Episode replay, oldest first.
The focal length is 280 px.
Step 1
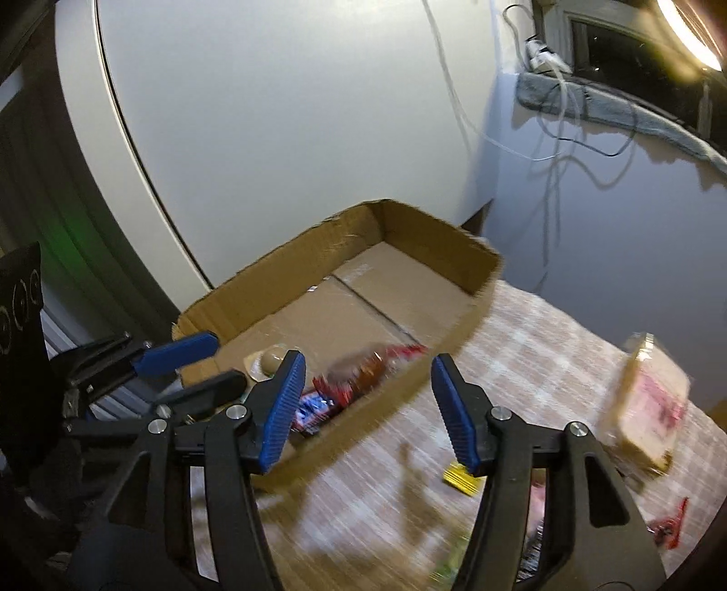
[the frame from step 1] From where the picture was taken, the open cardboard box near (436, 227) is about 26.1 centimeters away.
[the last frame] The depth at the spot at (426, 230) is 27.4 centimeters.
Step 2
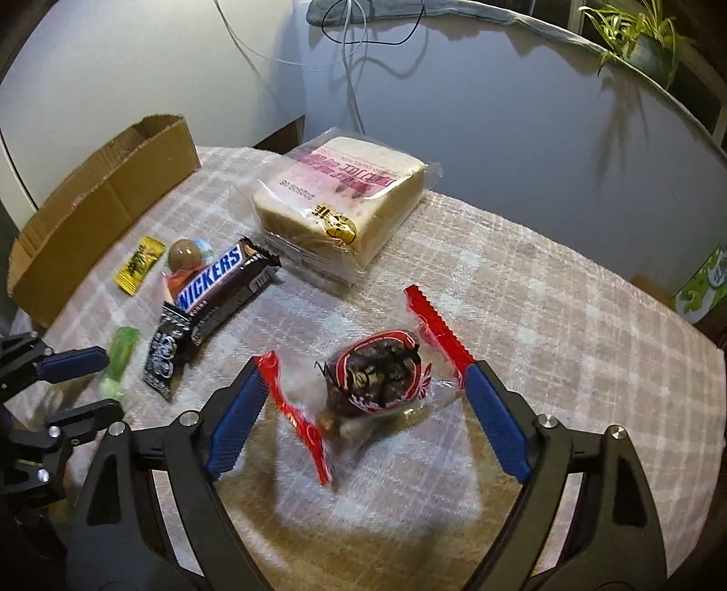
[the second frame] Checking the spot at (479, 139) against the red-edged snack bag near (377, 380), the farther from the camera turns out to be the spot at (479, 139).
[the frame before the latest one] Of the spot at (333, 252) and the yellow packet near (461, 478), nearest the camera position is the yellow packet near (461, 478).
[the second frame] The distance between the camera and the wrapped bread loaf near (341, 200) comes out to 15.1 centimeters.
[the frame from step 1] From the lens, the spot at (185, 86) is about 14.5 centimeters away.
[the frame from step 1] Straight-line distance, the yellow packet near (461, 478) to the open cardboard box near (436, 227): 21.7 centimeters.
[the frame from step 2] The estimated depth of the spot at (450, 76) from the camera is 40.7 centimeters.
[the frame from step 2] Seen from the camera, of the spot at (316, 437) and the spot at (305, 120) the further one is the spot at (305, 120).
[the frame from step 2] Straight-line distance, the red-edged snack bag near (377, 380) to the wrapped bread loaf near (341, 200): 10.0 centimeters.
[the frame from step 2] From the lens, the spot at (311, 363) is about 13.1 centimeters away.
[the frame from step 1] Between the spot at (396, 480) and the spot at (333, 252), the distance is 23.1 centimeters.
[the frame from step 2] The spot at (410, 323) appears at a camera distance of 14.3 centimeters.
